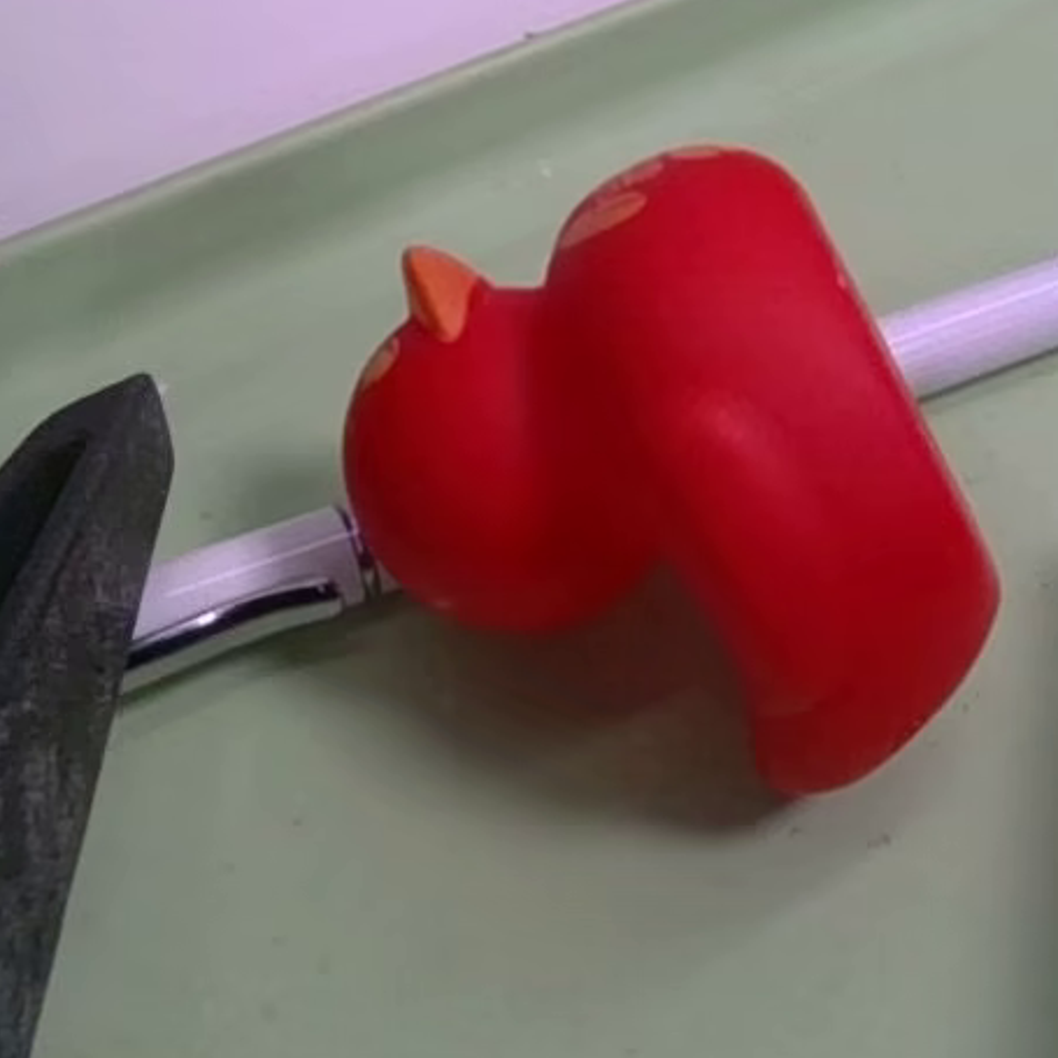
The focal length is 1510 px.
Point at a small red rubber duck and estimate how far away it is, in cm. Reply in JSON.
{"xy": [633, 417], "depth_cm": 10.8}
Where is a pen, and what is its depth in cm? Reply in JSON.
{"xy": [261, 584], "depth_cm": 13.0}
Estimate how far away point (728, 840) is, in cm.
12.5
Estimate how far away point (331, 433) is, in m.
0.150
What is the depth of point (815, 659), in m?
0.108
